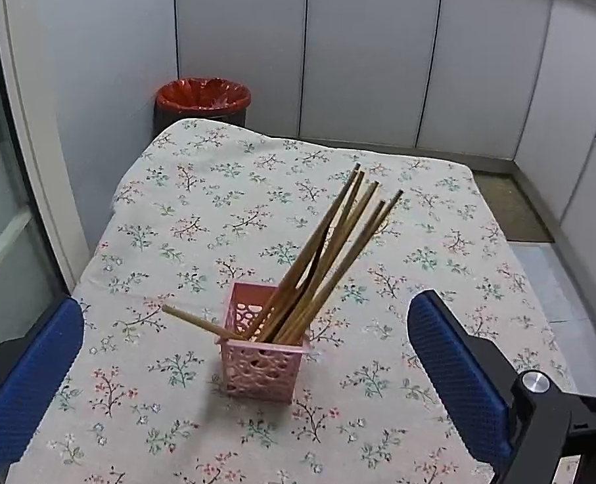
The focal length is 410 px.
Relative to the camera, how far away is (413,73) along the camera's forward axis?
1.146 meters

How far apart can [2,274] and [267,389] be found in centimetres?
28.6

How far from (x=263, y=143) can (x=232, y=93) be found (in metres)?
0.414

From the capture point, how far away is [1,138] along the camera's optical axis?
12.18 inches

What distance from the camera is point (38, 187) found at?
369mm

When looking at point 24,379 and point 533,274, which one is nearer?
point 24,379

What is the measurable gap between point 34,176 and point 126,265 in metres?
0.176

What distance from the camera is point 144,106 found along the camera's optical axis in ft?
3.077

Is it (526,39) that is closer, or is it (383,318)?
(383,318)

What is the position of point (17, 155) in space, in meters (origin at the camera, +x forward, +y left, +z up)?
(0.325, 0.277, 0.078)

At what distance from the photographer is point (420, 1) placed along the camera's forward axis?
996 mm

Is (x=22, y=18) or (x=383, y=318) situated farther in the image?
(x=383, y=318)

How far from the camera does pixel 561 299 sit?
938 millimetres

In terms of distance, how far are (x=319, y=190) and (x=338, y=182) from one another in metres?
0.043

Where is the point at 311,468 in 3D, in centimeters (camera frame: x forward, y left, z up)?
(33.2, -1.8, -21.0)

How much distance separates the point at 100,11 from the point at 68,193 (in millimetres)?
443

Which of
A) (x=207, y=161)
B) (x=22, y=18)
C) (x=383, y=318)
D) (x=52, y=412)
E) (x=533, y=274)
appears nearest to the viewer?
(x=22, y=18)

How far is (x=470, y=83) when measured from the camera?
1.153m

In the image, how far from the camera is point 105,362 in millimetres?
389

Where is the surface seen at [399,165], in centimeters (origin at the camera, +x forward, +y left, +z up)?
(74.4, -19.4, 14.0)

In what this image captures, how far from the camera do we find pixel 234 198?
631 mm

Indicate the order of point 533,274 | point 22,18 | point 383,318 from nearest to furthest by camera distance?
1. point 22,18
2. point 383,318
3. point 533,274

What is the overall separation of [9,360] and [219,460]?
30.9cm
